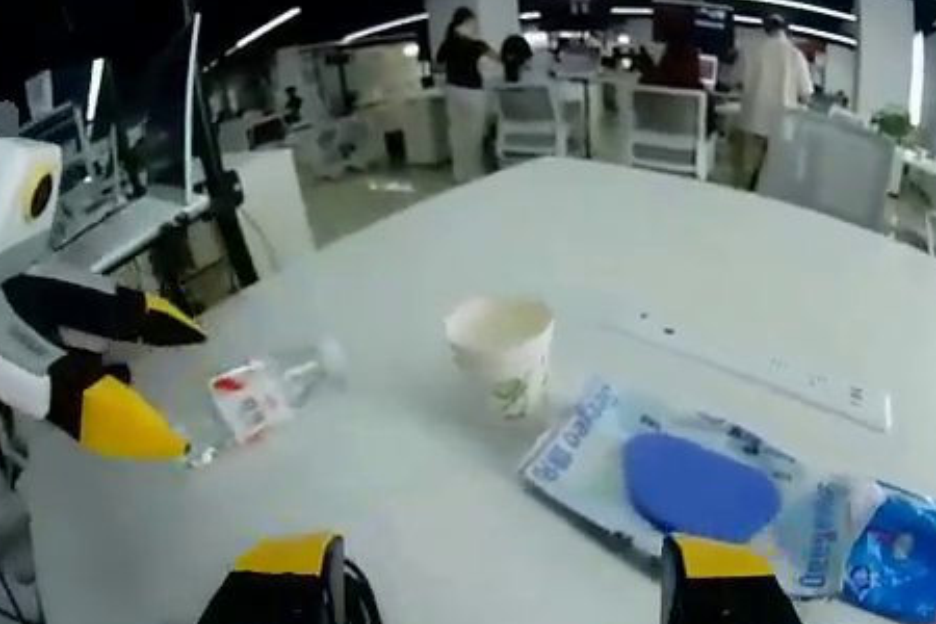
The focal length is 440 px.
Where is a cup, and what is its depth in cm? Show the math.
Pixel: (498, 335)
Endpoints: (500, 298), (500, 419)
Span in the image = 419 - 298 = 121 px
True span ≈ 8.6 cm
Depth = focal length · true span / span in the image = 440 · 8.6 / 121 = 31.3 cm
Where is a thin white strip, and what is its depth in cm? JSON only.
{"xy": [419, 17], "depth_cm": 466.6}
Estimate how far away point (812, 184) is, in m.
1.051
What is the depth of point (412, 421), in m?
0.330
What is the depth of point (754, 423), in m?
0.293
